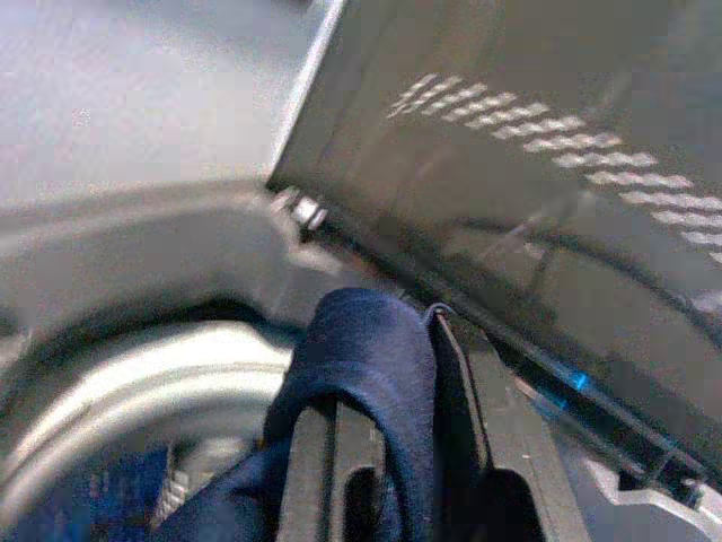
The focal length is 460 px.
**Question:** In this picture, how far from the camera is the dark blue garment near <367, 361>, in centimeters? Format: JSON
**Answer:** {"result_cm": 7.4}

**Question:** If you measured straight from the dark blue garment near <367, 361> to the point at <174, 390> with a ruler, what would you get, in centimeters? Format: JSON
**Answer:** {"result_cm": 33.2}

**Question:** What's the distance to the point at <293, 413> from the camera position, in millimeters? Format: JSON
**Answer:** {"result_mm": 74}

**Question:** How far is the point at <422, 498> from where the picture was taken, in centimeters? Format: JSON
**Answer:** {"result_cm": 7.2}

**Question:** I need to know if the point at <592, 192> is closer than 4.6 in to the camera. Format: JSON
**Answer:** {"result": false}

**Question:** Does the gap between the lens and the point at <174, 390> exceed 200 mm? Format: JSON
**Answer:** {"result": true}

